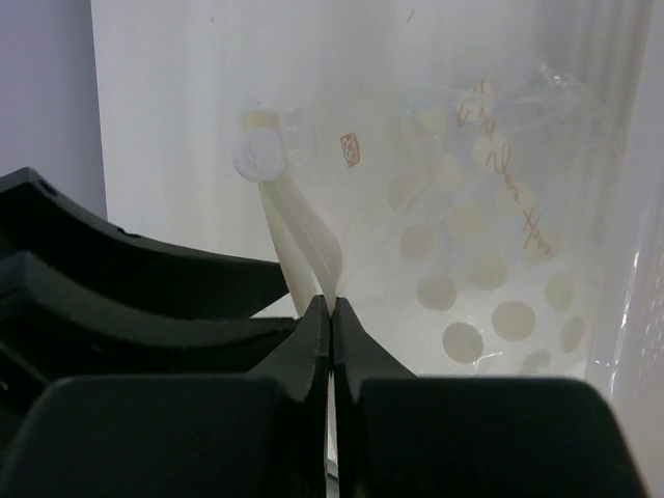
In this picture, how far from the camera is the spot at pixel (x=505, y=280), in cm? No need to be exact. 27cm
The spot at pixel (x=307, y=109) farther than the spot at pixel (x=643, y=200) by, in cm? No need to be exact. 12cm
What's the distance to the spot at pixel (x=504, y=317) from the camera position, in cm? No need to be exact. 27cm
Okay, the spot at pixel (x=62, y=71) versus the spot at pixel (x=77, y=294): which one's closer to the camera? the spot at pixel (x=77, y=294)
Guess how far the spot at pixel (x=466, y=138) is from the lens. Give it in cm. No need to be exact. 27cm
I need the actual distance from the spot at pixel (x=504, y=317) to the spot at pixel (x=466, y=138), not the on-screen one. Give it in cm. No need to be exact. 12cm
